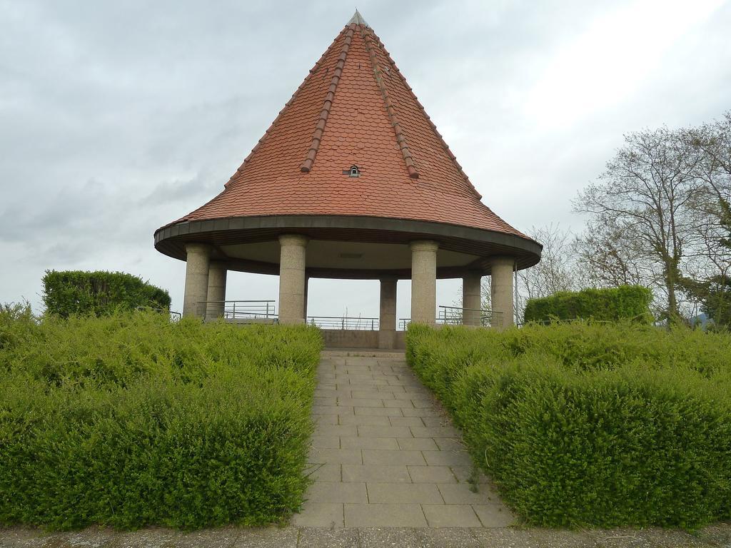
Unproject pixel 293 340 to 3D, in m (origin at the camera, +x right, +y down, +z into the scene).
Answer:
(-1.12, 1.04, 8.42)

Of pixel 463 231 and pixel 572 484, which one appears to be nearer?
pixel 572 484

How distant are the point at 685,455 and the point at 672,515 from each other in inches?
20.4

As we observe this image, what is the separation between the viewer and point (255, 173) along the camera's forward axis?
56.7ft

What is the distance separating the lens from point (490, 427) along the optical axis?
4.93 m

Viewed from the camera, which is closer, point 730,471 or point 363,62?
point 730,471

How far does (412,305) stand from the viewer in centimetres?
1536

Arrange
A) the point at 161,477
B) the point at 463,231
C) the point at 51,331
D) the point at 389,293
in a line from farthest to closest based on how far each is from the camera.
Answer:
the point at 389,293
the point at 463,231
the point at 51,331
the point at 161,477

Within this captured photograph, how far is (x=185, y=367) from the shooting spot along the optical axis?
618cm

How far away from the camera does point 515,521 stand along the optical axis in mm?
4406

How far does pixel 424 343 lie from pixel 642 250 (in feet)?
59.8

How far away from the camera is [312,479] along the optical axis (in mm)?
5148

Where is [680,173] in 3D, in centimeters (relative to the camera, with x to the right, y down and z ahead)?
(1342, -427, 2297)

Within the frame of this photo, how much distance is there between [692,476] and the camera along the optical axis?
4289 mm

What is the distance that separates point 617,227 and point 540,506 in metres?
22.9

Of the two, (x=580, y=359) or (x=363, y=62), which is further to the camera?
(x=363, y=62)

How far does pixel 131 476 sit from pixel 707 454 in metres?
4.44

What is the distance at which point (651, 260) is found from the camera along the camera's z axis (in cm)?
2389

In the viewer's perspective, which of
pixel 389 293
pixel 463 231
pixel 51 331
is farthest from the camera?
pixel 389 293

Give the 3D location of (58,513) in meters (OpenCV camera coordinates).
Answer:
(-2.31, 1.80, 4.06)

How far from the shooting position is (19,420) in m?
4.20

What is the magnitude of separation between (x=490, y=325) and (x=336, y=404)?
10.0 meters

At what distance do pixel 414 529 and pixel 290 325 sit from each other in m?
9.54
